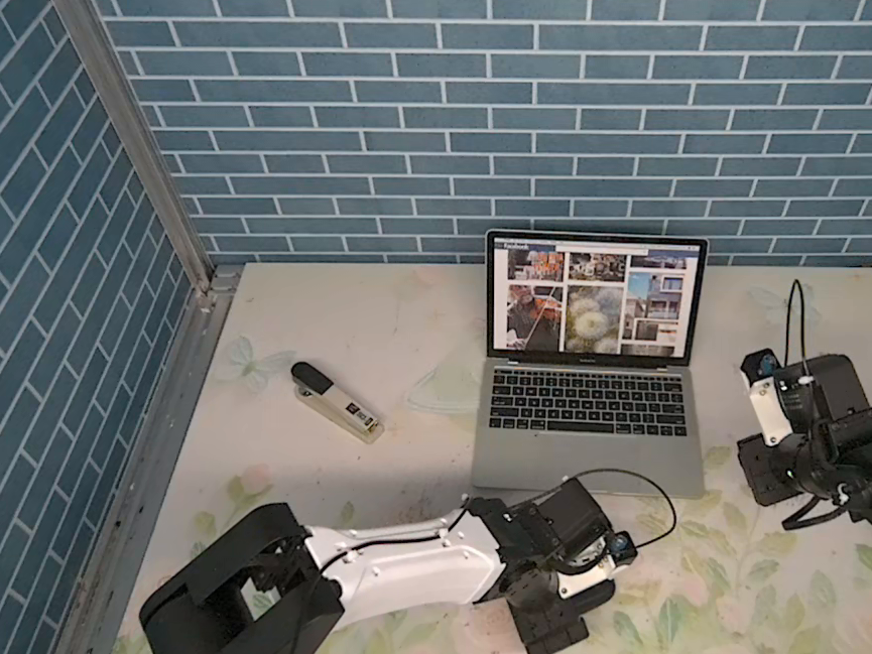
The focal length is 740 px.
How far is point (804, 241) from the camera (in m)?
1.23
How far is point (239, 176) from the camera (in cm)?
112.8
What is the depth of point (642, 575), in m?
0.90
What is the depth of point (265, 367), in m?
1.10
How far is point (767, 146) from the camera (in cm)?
108.9
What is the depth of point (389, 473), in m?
1.00
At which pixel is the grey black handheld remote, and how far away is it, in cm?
(313, 386), 102.3 cm
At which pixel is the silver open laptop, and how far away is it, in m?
(625, 306), 1.047 m
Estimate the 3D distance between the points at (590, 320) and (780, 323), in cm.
34.4
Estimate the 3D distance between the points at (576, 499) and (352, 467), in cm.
41.2
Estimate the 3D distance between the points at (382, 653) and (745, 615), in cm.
42.4
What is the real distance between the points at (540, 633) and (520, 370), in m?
0.42
